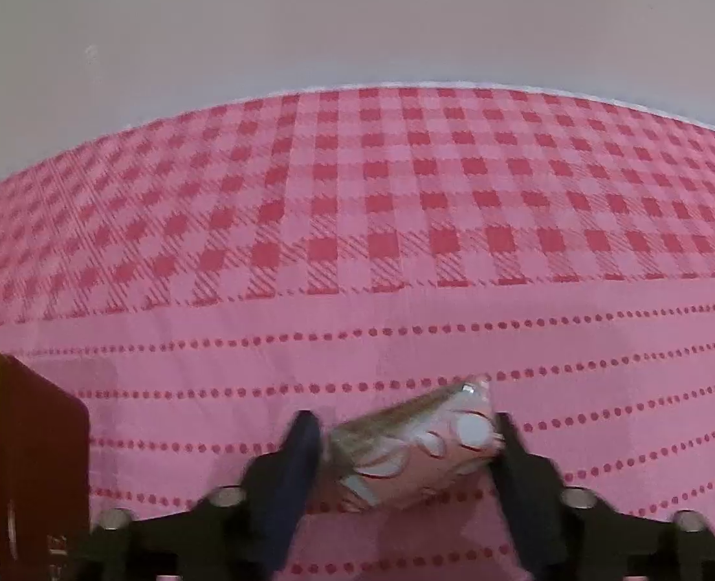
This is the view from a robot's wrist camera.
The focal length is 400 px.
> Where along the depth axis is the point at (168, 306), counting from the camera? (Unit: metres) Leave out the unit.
0.157
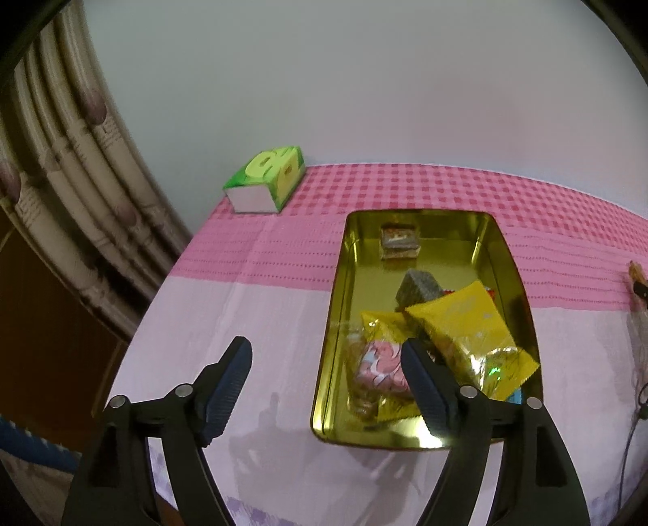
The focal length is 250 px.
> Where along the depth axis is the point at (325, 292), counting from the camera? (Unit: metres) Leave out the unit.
0.275
